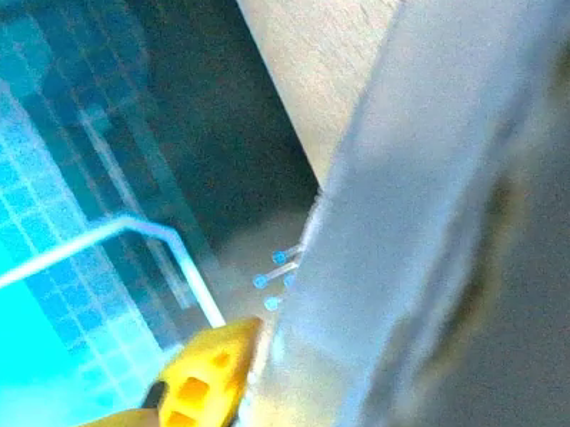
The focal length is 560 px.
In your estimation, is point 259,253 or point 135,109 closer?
point 135,109

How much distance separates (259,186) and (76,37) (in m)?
0.30

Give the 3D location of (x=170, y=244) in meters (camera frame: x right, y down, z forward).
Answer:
(-0.156, 0.044, 0.780)

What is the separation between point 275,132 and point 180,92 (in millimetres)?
136

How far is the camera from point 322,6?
38.7 cm

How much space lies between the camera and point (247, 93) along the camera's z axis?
0.77 meters

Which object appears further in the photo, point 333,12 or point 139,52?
point 139,52

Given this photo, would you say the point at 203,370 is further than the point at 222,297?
No

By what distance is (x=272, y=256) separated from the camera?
31.68 inches

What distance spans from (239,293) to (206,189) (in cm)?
15.5

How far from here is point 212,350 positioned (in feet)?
0.65

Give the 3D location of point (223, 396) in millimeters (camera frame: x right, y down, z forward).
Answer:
(-22, 65, 199)

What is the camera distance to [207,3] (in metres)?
0.75

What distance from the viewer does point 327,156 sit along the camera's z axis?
599mm

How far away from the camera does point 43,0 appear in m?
0.72

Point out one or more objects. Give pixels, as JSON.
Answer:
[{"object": "box", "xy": [462, 252]}]

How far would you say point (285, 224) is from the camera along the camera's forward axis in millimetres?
803

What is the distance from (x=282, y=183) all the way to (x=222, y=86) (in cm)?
15.5
